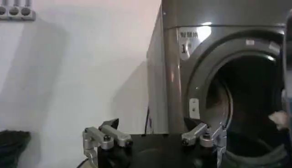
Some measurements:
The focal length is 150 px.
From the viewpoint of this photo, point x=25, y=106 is 122.5 cm away.
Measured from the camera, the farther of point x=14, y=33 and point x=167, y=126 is point x=14, y=33.
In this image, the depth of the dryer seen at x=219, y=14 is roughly 56.9 cm.
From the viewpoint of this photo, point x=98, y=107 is 126.9 cm away.
